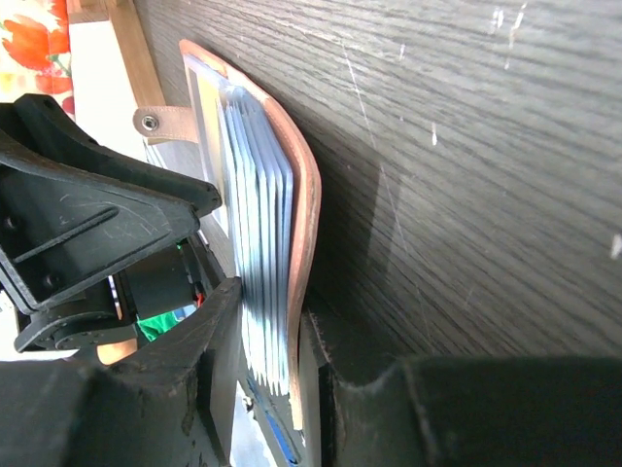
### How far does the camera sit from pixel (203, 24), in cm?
19.0

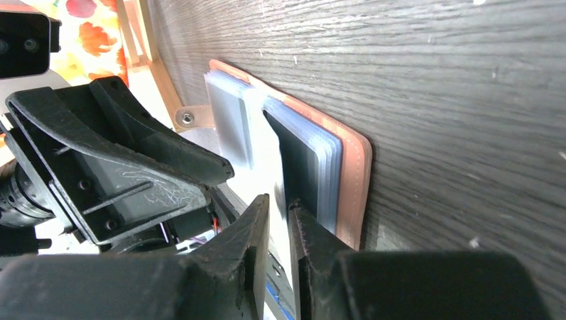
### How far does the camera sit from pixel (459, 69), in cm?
7.1

